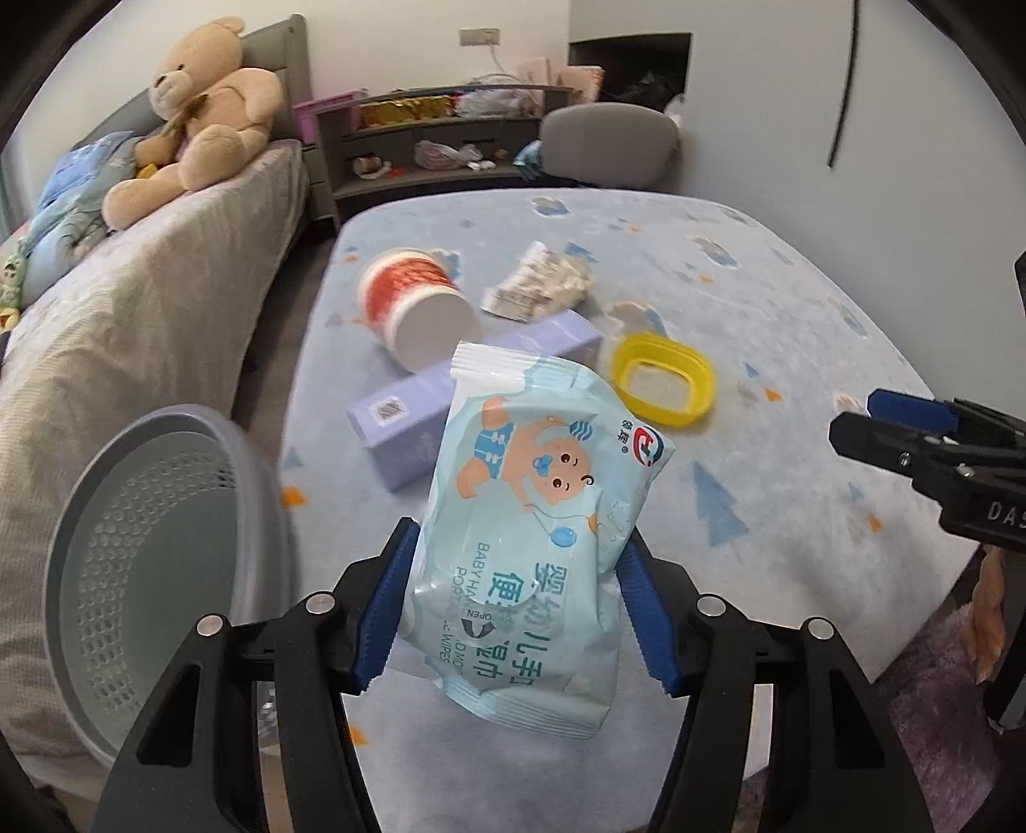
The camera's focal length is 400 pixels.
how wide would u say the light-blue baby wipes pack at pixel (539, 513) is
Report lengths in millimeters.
Somewhere near 51 mm.
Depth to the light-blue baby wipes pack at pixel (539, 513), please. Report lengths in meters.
Looks like 0.095 m.
